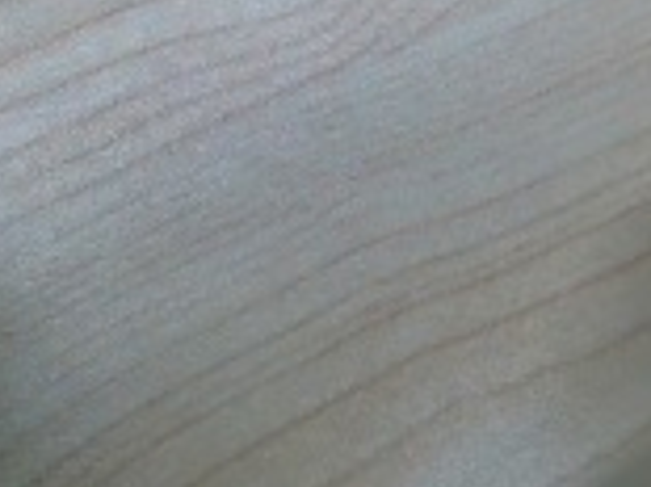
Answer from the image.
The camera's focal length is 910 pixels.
The camera sees the point at (220, 405) at a depth of 9.5 centimeters.
Judging by eye, the point at (245, 6) is 11.0 centimeters from the camera.
The camera's distance to the point at (245, 98) comes out to 10.6 centimeters.
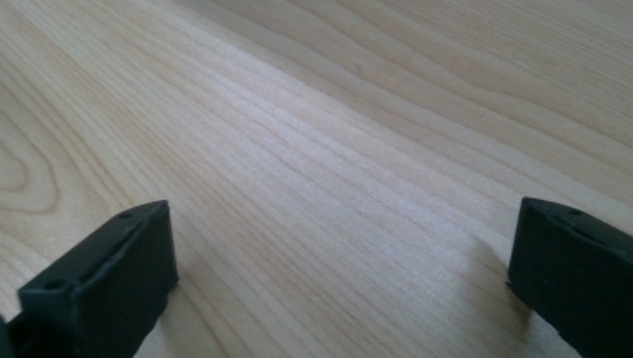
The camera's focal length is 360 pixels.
The camera sees the point at (139, 94) at a depth of 12.7 centimeters.
Judging by eye, the point at (422, 45) is 14.0 centimeters from the camera.
The camera's distance to the point at (224, 242) comes out to 10.1 centimeters.
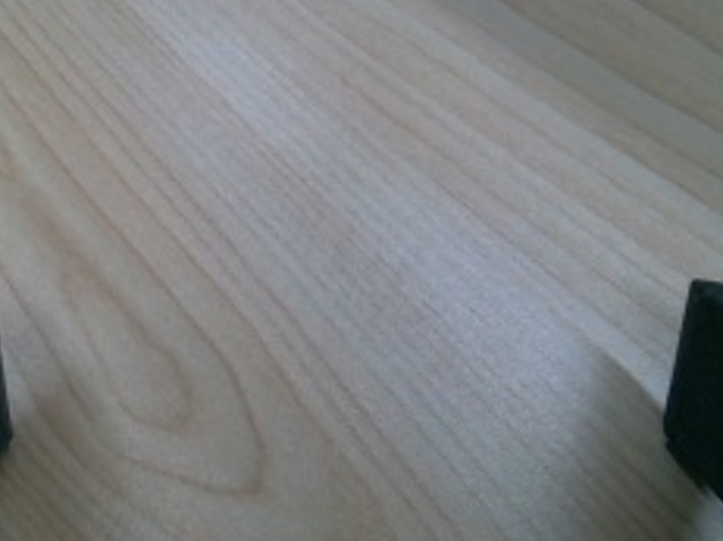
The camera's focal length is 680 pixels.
The camera sees the point at (170, 20) at a depth of 12.6 centimeters.
Judging by eye, the point at (718, 342) is 8.1 centimeters from the camera.
The camera's distance to the point at (308, 139) comes out to 11.7 centimeters.
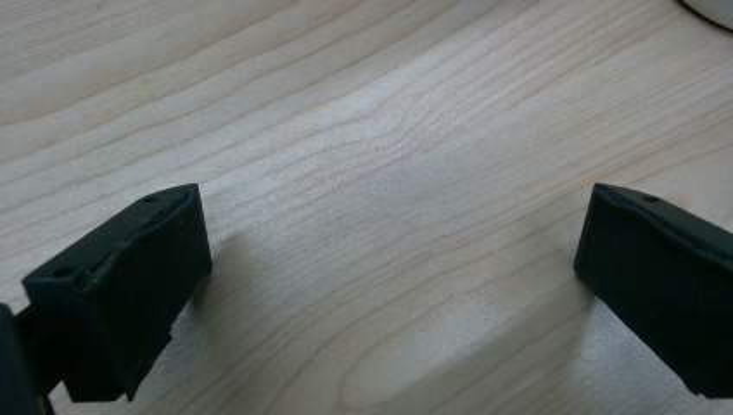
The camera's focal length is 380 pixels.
The camera sees the point at (353, 85) at a depth of 11.8 centimeters.
Judging by eye, the point at (381, 82) is 11.9 centimeters from the camera.
The camera's distance to the point at (664, 242) comes out to 6.4 centimeters.
